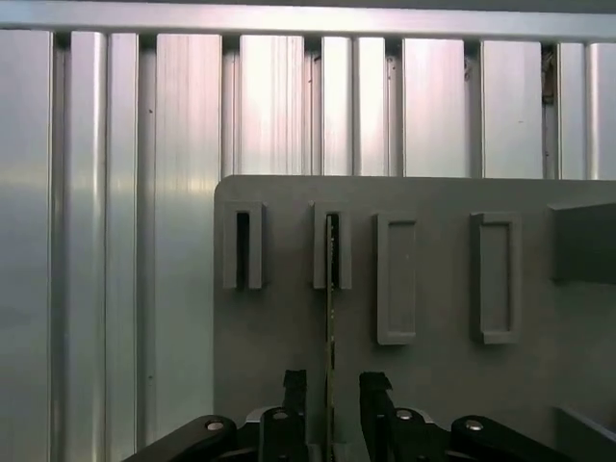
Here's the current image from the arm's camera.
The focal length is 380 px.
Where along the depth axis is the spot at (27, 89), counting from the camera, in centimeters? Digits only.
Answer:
17.9
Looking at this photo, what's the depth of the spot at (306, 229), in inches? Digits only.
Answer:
6.9
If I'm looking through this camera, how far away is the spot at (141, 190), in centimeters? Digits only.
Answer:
18.2
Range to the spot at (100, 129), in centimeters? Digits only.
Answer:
18.1
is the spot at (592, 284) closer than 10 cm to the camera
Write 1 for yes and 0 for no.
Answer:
0
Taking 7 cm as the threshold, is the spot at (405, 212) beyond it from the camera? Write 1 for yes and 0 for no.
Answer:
1
